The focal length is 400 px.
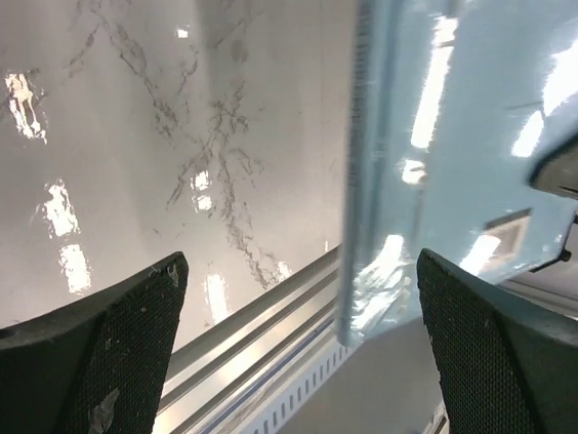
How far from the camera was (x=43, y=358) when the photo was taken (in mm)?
70

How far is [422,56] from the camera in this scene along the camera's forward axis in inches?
4.88

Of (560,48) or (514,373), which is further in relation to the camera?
(560,48)

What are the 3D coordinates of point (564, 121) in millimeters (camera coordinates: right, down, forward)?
(124, -43, 174)

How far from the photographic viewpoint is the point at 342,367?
16.75 inches

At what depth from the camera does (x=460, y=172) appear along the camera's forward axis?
0.521 feet

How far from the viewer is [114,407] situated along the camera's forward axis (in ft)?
0.313

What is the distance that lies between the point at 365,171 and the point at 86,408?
0.101m

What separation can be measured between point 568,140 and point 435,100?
0.094 m

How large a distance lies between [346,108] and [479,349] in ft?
0.856

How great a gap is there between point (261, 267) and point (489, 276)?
0.494 feet

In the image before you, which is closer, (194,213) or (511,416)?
(511,416)

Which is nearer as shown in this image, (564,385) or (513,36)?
(564,385)

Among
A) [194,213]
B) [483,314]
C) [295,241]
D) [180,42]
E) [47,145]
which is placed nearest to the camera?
[483,314]

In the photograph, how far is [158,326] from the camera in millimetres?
122

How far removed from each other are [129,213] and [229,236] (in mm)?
71

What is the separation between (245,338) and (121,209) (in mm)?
141

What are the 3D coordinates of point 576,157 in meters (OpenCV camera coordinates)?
(0.140, -0.029, 0.187)

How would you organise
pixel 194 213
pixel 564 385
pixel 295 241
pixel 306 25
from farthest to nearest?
pixel 295 241 > pixel 306 25 > pixel 194 213 > pixel 564 385

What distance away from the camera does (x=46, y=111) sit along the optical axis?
0.163 m

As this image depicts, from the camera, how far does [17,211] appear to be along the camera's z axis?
0.541 feet

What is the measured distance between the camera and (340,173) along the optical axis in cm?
34.0

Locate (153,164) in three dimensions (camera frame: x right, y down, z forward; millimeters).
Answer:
(-69, -27, 205)
